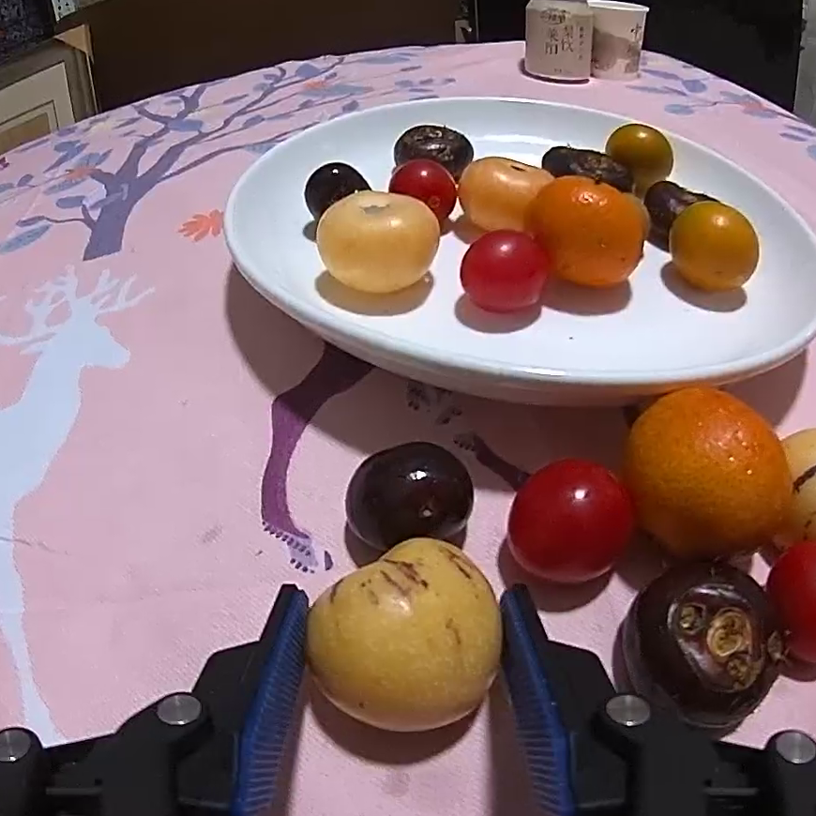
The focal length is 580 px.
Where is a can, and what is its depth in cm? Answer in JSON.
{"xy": [558, 21], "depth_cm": 40.1}
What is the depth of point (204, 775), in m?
0.07
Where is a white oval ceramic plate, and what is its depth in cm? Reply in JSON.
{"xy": [652, 334], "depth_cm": 19.2}
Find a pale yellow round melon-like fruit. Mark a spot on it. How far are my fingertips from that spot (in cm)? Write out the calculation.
Where the fingertips would meet: pixel (400, 610), depth ~ 13.1 cm
Pale yellow round melon-like fruit: pixel (407, 635), depth ~ 10.0 cm
Ahead = object depth - fingertip depth = 10.0 - 13.1 = -3.1 cm
Right of the fingertips ~ 0.1 cm
Down from the fingertips ~ -0.3 cm
Total distance = sqrt(ahead**2 + right**2 + down**2) = sqrt((-3.1)**2 + 0.1**2 + (-0.3)**2) = 3.1 cm
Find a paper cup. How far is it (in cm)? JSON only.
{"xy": [615, 21], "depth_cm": 41.0}
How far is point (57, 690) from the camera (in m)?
0.12
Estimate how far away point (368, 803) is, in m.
0.11
